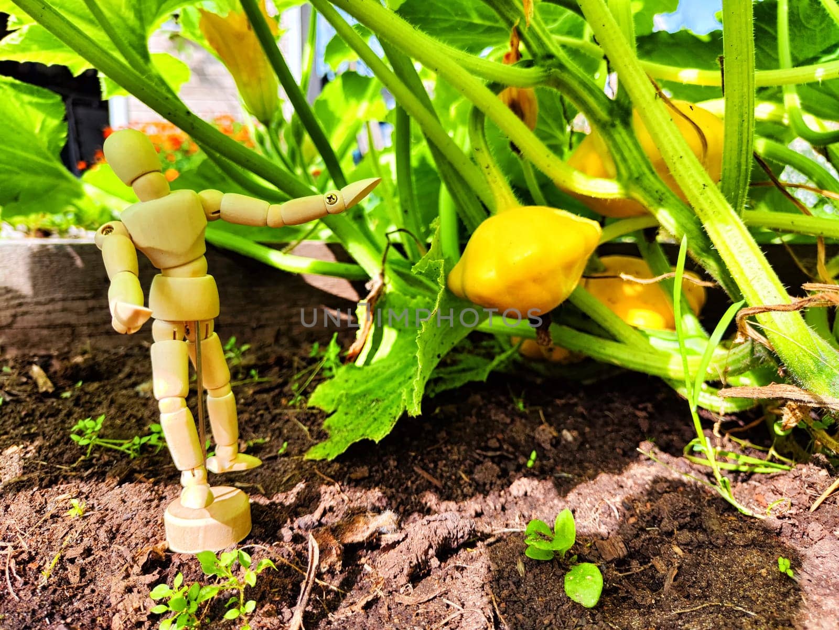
Input: The yellow squash fruit near (605, 165) is how far from the camera? Use a full sentence.
Output: Relative to the camera, the yellow squash fruit near (605, 165) sits at a depth of 42.4 cm.
Input: Find the distance between the green weed sprout near (560, 545) and the camera. Use a full sentence.
Output: The green weed sprout near (560, 545) lies at roughly 35.0 cm from the camera.
Input: Please check if the wooden mannequin's width goes beyond 10 cm. (yes/no)
Output: yes
